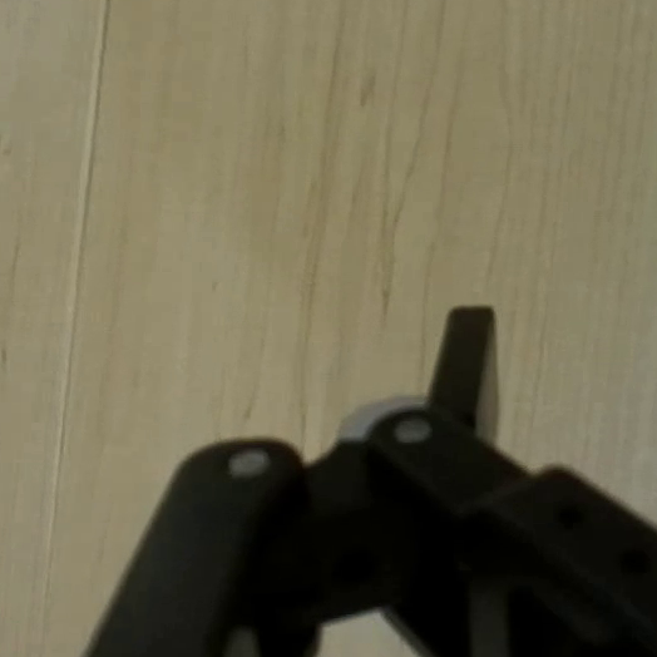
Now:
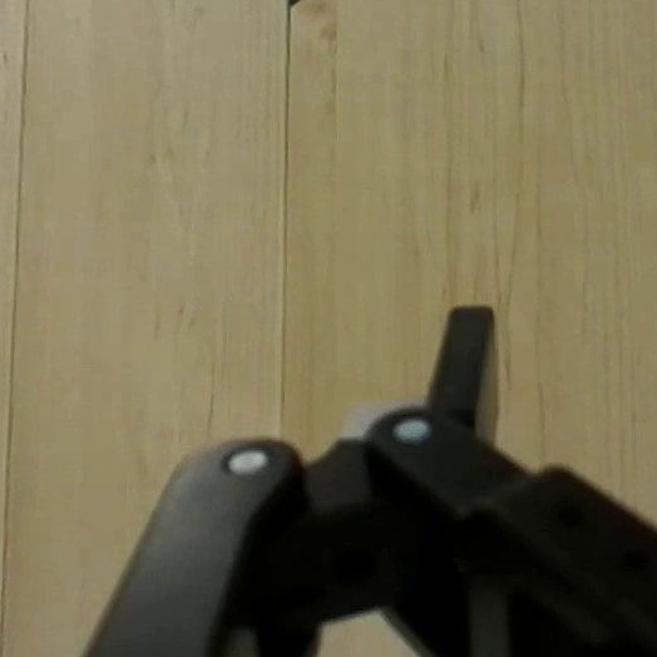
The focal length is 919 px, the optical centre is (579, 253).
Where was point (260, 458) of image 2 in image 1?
on the gripper
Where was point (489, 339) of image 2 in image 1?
on the gripper
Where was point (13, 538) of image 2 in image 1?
out of view
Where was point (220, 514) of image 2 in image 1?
on the gripper
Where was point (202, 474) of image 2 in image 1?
on the gripper
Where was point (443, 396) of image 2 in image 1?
on the gripper
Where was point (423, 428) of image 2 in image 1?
on the gripper
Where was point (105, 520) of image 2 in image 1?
out of view
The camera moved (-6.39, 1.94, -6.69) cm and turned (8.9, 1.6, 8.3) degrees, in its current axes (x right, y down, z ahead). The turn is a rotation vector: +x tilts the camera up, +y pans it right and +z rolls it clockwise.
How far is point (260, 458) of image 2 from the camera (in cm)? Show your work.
Match in image 1: it moves with the camera, so can't triangulate
Depth ≈ 10.7 cm
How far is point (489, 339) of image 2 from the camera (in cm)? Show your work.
Match in image 1: it moves with the camera, so can't triangulate
Depth ≈ 14.4 cm
